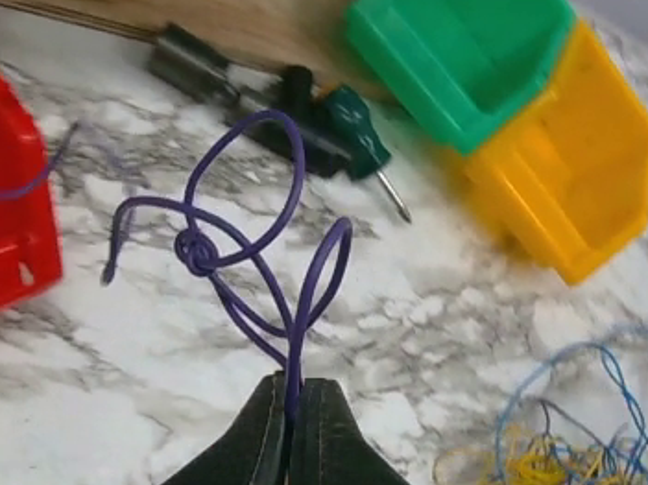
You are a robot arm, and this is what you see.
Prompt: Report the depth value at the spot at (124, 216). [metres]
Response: Around 0.356 m.

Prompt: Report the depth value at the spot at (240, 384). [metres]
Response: Around 0.356 m.

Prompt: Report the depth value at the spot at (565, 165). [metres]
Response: Around 0.623 m.

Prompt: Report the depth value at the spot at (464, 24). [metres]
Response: Around 0.598 m.

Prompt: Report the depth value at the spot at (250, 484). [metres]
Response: Around 0.086 m.

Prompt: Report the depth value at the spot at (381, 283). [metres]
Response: Around 0.444 m.

